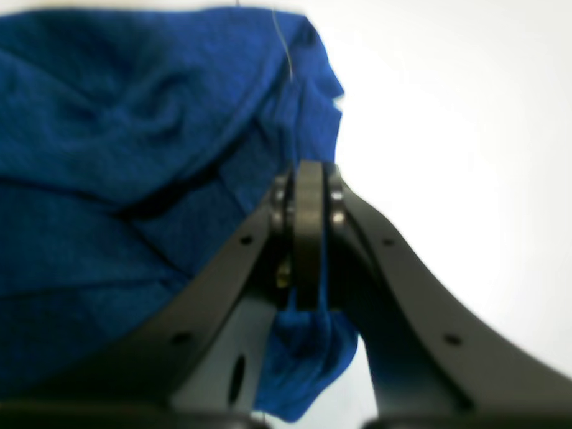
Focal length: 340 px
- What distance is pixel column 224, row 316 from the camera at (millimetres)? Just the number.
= 62
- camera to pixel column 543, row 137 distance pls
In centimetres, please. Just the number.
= 15.7
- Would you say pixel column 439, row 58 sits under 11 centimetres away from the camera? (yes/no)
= no
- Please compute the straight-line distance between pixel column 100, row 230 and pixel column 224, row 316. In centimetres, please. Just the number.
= 10.8
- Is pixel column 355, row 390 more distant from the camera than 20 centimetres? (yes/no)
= no
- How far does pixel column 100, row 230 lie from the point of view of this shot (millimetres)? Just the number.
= 147
